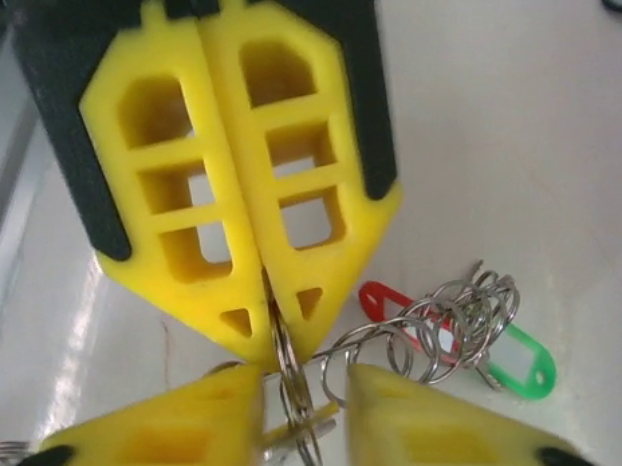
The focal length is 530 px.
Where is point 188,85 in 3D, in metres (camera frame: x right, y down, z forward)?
(-0.018, -0.022, 0.075)

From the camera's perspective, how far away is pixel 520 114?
0.262m

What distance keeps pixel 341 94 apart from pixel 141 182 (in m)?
0.033

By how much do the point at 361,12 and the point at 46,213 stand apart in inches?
7.55

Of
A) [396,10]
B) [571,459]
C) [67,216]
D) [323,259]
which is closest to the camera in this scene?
[571,459]

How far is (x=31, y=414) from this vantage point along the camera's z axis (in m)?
0.192

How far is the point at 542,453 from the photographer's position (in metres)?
0.064

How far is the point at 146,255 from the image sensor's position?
0.084 metres

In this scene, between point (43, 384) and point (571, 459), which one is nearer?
point (571, 459)

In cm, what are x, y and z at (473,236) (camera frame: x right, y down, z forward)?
(7.2, 0.1, 23.4)

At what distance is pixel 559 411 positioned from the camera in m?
0.208

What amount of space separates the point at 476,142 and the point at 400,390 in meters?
0.196

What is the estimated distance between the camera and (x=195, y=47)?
0.073m

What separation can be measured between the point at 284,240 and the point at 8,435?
0.533ft

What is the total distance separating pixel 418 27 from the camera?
279 mm

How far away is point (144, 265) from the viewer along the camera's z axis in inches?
3.35

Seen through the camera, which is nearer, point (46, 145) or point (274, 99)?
point (274, 99)

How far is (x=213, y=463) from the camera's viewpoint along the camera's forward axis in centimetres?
6.2

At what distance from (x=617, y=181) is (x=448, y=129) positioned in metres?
0.083

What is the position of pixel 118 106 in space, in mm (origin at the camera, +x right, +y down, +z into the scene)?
(-28, -19, 75)

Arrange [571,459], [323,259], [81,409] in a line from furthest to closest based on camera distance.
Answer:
1. [81,409]
2. [323,259]
3. [571,459]

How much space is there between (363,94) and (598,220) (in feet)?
0.673

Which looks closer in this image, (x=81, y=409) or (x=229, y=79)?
(x=229, y=79)
